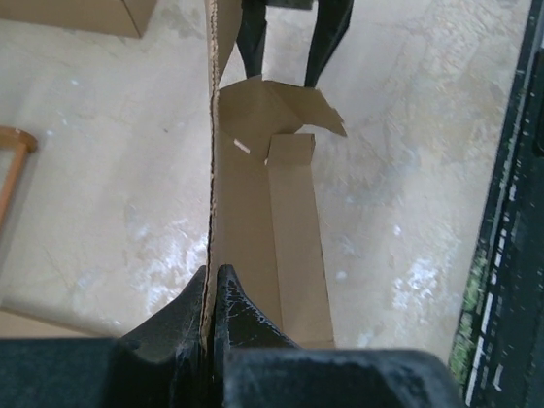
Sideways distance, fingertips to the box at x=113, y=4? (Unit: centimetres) left: 13.0
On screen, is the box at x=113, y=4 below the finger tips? no
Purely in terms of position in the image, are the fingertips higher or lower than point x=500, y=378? higher
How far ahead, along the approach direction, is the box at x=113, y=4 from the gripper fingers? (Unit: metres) 0.375
